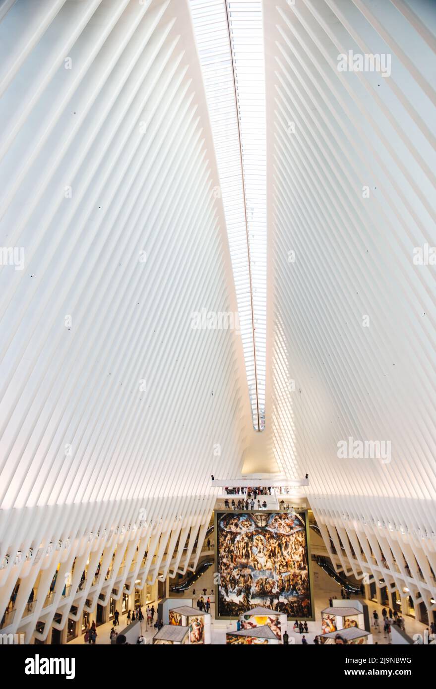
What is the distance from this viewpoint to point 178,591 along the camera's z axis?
29.9m

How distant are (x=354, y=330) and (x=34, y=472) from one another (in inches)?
428

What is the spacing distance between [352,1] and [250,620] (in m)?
21.4

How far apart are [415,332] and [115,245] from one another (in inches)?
313

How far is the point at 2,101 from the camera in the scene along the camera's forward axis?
6.73 m

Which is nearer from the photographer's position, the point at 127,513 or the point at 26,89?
the point at 26,89

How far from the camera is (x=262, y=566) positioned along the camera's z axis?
23.7 meters

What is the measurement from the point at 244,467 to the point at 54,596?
36383 millimetres

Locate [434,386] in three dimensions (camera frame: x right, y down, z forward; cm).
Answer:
(576, 112, 1188)

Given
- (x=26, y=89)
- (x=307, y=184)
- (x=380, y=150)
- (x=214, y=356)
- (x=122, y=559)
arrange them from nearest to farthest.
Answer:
1. (x=26, y=89)
2. (x=380, y=150)
3. (x=307, y=184)
4. (x=122, y=559)
5. (x=214, y=356)

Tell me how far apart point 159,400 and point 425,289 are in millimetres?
10872

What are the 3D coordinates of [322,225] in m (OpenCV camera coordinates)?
(3.28, -3.73, 13.96)

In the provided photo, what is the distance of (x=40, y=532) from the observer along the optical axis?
12.6 meters

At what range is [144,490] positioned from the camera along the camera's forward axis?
1920cm

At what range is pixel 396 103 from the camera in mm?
8227

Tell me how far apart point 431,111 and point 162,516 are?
20.4m

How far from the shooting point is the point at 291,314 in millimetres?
22859

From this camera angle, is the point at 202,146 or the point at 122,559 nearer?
the point at 202,146

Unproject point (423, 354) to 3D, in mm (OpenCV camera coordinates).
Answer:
(5511, 260, 11969)

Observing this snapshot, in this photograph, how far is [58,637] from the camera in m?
19.0

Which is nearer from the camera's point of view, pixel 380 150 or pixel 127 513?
pixel 380 150

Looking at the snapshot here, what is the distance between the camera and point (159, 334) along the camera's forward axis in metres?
15.8

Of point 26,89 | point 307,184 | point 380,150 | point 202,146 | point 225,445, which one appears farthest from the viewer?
point 225,445
